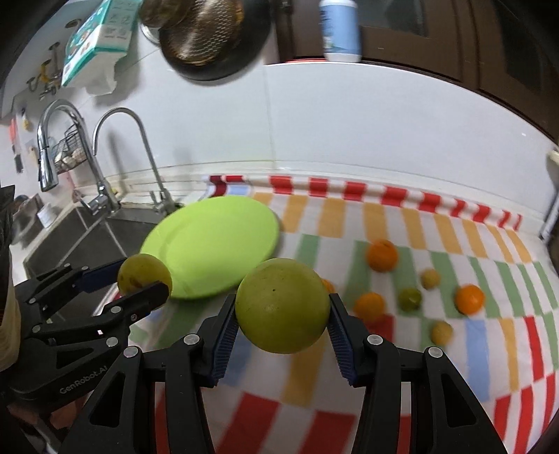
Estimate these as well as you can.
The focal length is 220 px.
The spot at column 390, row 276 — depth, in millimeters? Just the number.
245
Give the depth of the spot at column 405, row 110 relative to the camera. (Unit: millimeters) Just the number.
260
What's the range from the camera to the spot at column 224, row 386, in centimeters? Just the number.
16.4
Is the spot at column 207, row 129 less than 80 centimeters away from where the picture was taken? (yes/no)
yes
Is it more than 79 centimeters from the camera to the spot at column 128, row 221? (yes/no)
no
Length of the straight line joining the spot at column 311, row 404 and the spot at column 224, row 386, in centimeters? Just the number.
8.2
